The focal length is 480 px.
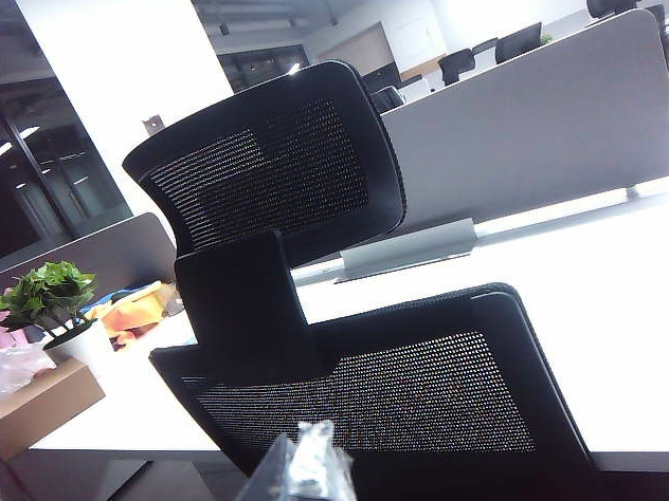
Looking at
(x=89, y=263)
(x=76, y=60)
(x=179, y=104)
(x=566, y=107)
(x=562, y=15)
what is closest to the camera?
(x=566, y=107)

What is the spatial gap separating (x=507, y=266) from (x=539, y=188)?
0.275 metres

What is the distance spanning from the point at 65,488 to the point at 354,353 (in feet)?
8.548

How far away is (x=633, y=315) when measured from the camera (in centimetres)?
67.7

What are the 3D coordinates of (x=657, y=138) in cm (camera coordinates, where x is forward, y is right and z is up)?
(101.7, 68.7, 23.7)

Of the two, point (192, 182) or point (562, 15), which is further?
point (562, 15)

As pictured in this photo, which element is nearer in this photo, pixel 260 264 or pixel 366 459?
pixel 260 264

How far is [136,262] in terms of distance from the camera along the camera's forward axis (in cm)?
187.1

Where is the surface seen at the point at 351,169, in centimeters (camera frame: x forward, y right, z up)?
(47.3, 1.7, 8.0)

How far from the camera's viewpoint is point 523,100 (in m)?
1.070

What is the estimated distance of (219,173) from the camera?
525 mm

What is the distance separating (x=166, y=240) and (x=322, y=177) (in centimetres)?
149.8

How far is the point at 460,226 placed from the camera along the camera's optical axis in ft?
4.060

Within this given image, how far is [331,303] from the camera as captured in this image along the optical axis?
1221 millimetres

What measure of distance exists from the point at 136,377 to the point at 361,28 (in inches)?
290.09

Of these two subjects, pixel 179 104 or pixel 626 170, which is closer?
pixel 626 170

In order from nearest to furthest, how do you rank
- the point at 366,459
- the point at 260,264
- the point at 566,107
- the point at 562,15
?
the point at 260,264 < the point at 366,459 < the point at 566,107 < the point at 562,15

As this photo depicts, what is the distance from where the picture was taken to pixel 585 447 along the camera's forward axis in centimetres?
47.4

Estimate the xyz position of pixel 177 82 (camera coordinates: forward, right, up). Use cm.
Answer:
(401.5, -130.0, 138.8)

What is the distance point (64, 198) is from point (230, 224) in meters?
4.659

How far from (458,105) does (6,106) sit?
461.8 centimetres

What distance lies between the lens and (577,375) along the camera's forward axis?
0.610m

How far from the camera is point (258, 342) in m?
0.446
